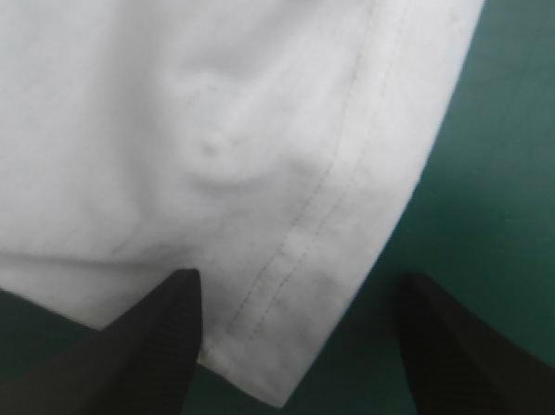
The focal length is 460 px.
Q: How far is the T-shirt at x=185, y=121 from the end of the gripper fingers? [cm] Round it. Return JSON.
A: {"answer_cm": 6}
